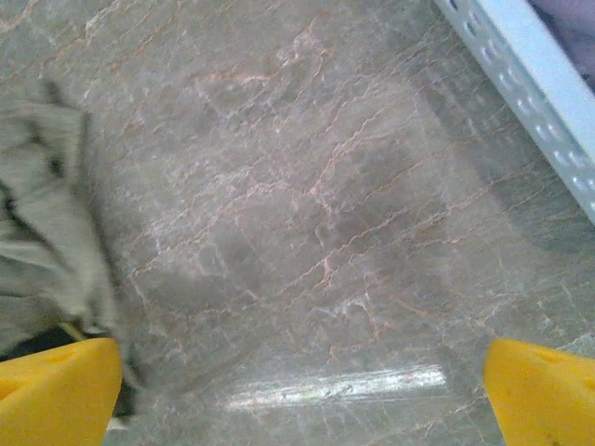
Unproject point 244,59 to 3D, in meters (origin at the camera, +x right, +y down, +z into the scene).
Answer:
(-0.034, -0.096, 0.216)

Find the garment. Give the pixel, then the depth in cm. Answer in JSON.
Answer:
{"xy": [42, 214], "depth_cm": 26.4}

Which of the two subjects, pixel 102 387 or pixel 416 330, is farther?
pixel 416 330

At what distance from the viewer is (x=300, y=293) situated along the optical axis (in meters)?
0.231

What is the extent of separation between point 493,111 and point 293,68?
11.3 cm

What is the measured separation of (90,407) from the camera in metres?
0.081

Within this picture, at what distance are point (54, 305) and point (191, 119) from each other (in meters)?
0.181

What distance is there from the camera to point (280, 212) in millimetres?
226

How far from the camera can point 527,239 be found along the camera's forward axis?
7.80 inches

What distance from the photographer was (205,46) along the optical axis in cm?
22.0

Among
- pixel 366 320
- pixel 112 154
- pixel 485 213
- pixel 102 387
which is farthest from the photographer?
pixel 112 154

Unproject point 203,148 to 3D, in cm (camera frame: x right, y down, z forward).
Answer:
(-6.2, -4.5, 23.0)

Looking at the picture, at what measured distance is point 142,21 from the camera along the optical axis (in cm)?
22.6

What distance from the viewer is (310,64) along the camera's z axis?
8.20 inches

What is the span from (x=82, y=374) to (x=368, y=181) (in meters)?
0.169

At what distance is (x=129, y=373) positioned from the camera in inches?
10.53

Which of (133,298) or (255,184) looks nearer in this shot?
(255,184)

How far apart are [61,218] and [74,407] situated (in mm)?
227
